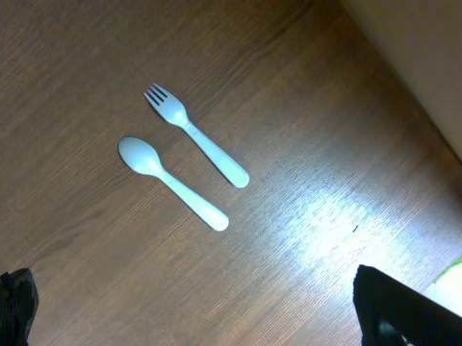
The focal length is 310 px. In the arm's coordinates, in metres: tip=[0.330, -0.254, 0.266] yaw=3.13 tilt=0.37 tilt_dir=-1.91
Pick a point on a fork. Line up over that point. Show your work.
Fork: at (163, 100)
Going straight down, the gripper lands at: (159, 183)
Gap right in the picture ≈ 0.005 m
Gap up in the picture ≈ 0.096 m
Picture right, in the arm's axes = (cos(yaw), sin(yaw)) = (cos(3.13), sin(3.13)) = (-1.000, 0.012)
Picture up, in the arm's axes = (-sin(yaw), cos(yaw)) = (-0.012, -1.000)
Move = gap right · picture right + gap up · picture up = 0.005 · (-1.000, 0.012) + 0.096 · (-0.012, -1.000) = (-0.006, -0.096) m
Goal = tip + move = (0.330, -0.254) + (-0.006, -0.096) = (0.324, -0.350) m
Length of the move = √((-0.006)² + (-0.096)²) = 0.096 m
Already lined up (within 0.02 m)? 0.096 ≥ 0.02, so no
